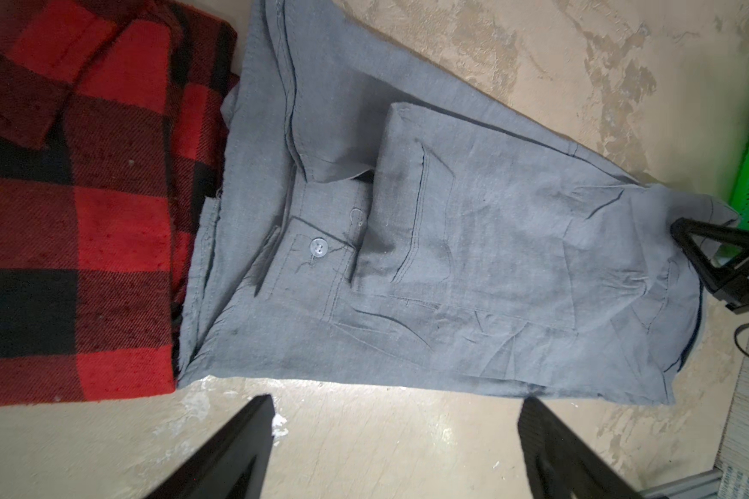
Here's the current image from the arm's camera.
Q: Does the left half of the photo contain less or more of the grey shirt at (496, 272) than the right half?
(1) less
(2) more
A: 1
Q: Relative to the grey shirt at (496, 272), is steering to the right a move away from or toward it?
(1) away from
(2) toward
A: 2
